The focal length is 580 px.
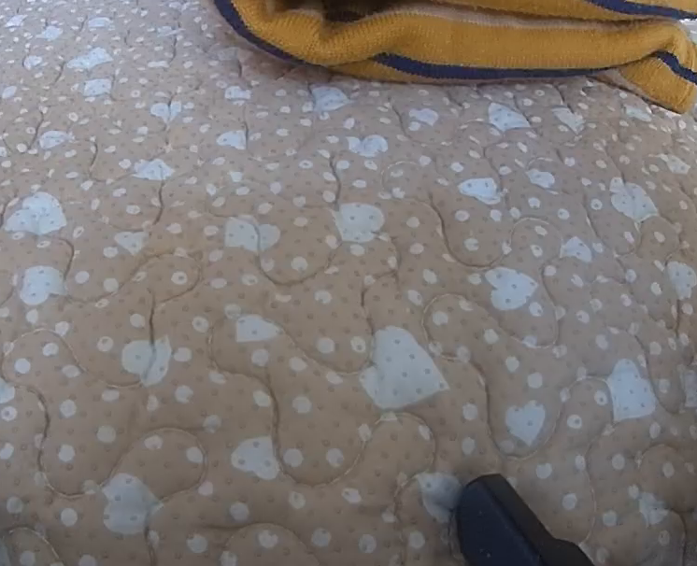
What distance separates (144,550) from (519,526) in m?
0.066

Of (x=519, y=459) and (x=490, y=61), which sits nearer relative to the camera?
(x=519, y=459)

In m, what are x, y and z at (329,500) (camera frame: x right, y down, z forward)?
(-0.002, 0.040, 0.102)

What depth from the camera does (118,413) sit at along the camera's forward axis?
104 millimetres

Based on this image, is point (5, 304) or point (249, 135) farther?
point (249, 135)

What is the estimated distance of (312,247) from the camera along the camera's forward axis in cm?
13.4

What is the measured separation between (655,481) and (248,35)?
0.524 feet

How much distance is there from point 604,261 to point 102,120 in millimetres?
156

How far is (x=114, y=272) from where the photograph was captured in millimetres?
125

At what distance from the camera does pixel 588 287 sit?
13.6 centimetres

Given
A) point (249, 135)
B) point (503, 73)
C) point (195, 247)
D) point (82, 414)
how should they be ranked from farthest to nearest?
1. point (503, 73)
2. point (249, 135)
3. point (195, 247)
4. point (82, 414)

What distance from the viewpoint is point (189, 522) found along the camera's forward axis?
9.5 cm

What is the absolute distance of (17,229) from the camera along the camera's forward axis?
5.27 inches

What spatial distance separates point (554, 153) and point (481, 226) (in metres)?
0.048

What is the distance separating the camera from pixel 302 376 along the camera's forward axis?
0.114m

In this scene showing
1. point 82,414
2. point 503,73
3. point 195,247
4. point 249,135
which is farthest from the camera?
point 503,73

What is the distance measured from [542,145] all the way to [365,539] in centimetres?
12.8

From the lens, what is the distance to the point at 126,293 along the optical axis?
0.398 ft

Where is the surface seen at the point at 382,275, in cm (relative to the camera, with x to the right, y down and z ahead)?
(0.8, -0.2, 13.2)

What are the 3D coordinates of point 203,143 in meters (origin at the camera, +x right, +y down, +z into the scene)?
(-0.041, -0.041, 0.161)

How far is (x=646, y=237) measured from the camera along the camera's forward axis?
0.150 meters

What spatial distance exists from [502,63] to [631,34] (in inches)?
2.31

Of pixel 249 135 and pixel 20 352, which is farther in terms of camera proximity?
pixel 249 135
